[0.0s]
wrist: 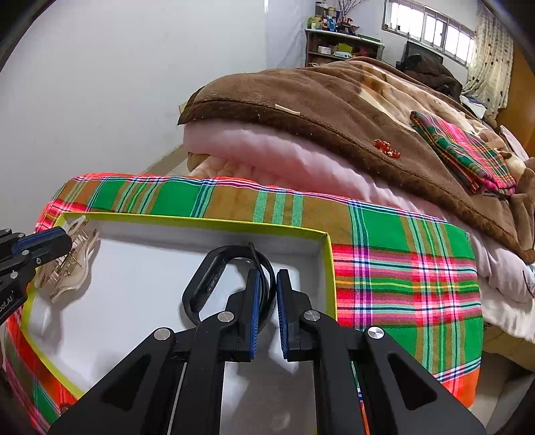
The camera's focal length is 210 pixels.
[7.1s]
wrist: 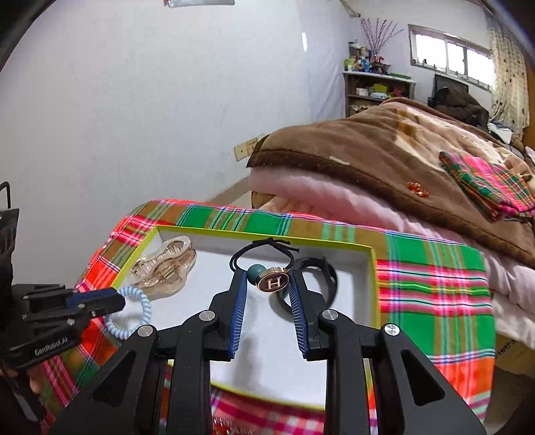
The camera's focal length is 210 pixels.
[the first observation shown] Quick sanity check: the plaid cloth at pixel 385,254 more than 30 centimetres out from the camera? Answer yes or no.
No

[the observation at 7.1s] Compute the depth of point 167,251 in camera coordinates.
22.1 centimetres, roughly.

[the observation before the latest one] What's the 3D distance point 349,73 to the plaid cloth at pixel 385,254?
Close to 55.9 centimetres.

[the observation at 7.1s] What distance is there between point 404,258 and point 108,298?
I get 31.3 centimetres.

